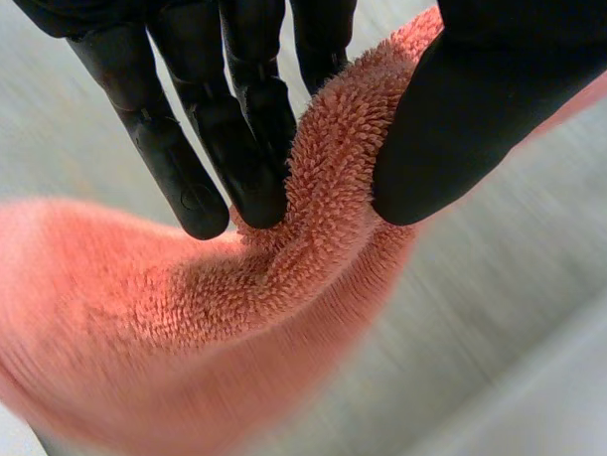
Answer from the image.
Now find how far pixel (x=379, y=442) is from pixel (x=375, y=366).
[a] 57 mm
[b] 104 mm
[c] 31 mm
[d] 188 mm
[b] 104 mm
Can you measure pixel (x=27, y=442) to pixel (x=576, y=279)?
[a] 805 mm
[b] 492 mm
[a] 805 mm
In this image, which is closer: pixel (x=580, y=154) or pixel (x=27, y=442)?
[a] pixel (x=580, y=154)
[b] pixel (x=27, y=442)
[b] pixel (x=27, y=442)
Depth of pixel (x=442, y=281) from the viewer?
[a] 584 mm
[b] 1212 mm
[a] 584 mm
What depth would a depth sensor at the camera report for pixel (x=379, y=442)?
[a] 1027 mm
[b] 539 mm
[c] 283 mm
[b] 539 mm
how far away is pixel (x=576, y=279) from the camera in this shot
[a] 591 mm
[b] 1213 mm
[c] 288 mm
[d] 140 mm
[a] 591 mm
